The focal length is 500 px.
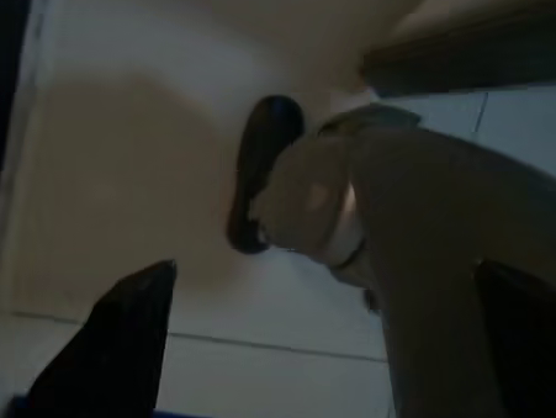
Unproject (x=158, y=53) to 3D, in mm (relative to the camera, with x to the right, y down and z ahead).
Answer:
(-129, -168, 554)

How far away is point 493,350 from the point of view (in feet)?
0.312

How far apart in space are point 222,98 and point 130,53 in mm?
107

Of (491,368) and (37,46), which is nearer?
(491,368)

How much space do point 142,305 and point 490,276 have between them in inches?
2.74

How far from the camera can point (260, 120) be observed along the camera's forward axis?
570mm

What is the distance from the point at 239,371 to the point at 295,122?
0.325m

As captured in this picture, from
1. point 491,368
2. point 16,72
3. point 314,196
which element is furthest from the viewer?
point 16,72

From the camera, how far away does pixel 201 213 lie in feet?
1.923

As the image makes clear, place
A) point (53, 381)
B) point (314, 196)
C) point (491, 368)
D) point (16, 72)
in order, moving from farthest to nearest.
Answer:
point (16, 72) > point (314, 196) > point (491, 368) > point (53, 381)

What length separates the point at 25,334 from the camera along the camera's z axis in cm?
56.2

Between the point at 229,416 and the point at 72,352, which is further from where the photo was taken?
the point at 229,416

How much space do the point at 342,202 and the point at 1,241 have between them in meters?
0.443

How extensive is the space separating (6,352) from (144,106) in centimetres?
31.4

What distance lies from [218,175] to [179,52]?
141mm

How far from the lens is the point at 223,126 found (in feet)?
1.886

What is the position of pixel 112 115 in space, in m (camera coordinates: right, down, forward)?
(-0.179, -0.101, 0.555)

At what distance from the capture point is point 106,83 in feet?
1.798

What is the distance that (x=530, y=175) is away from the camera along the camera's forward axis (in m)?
0.173

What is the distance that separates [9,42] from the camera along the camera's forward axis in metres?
0.503

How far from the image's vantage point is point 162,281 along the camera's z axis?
4.08 inches

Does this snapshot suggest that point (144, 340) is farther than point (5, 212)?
No

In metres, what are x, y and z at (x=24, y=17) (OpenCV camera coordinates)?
(-0.248, -0.187, 0.504)
